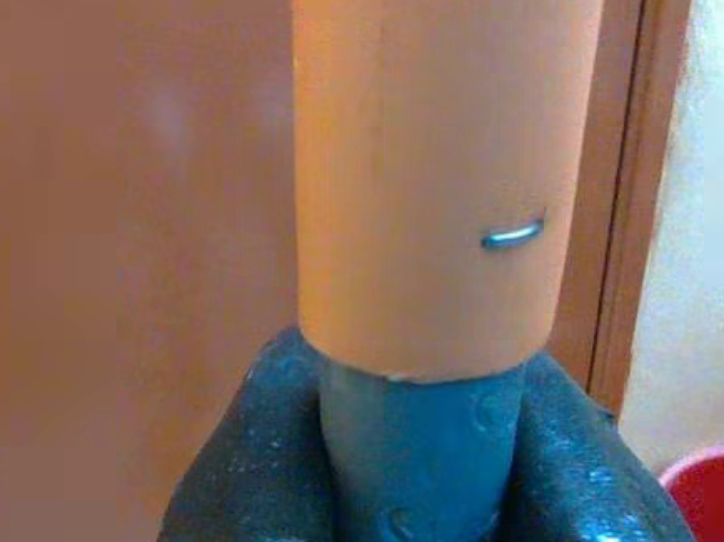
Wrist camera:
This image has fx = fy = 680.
the spot at (417,427) distance to camera - 6.0 cm
the spot at (619,417) depth from viewpoint - 74.0 cm
the spot at (284,462) depth value - 6.4 cm
the spot at (711,150) camera range - 62.8 cm
range to the spot at (347,322) - 5.8 cm
